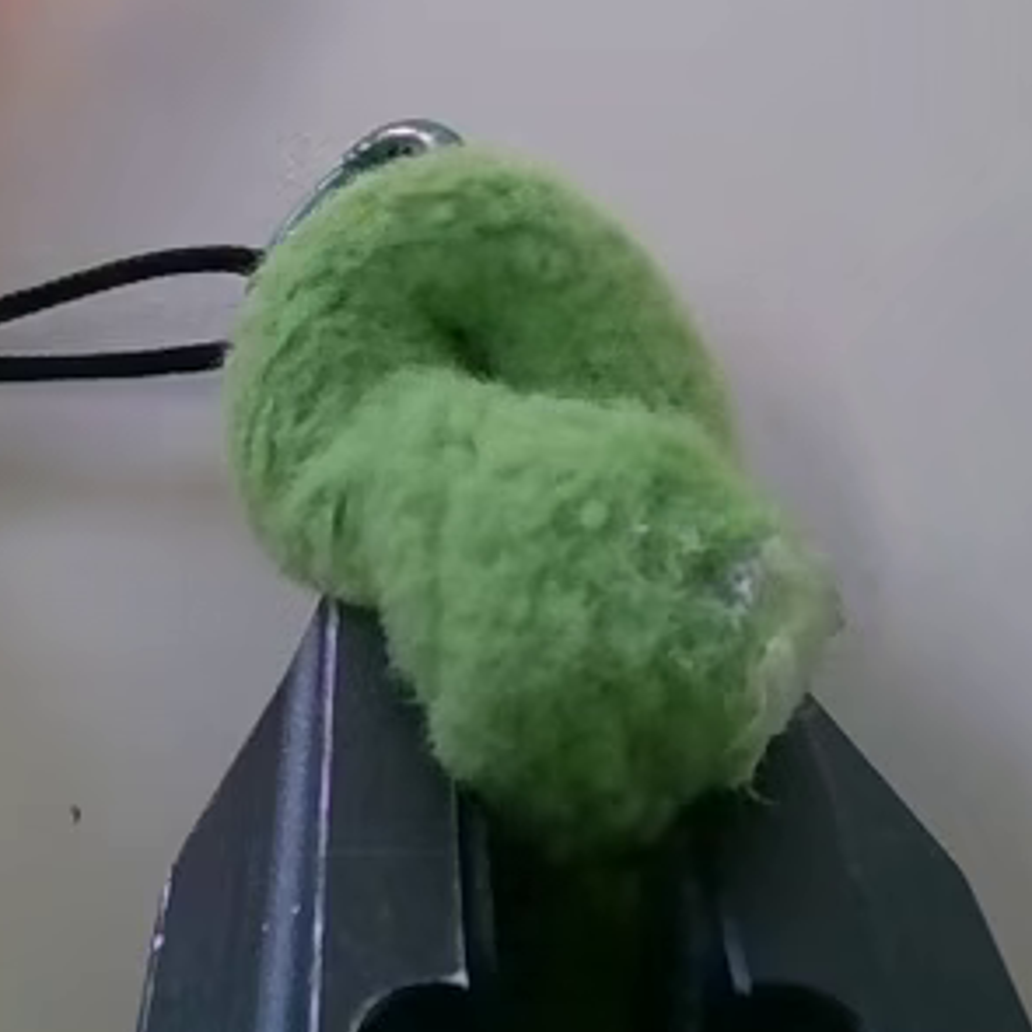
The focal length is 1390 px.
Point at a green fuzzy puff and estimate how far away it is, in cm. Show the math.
Pixel: (484, 453)
Edge pixels: (415, 686), (791, 533)
Span in pixels = √((791 − 415)² + (686 − 533)²) = 406 px
True span ≈ 2.0 cm
Distance = focal length × true span / span in pixels = 1390 × 2.0 / 406 = 6.8 cm
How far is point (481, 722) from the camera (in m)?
0.065
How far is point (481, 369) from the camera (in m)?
0.089
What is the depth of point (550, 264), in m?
0.090
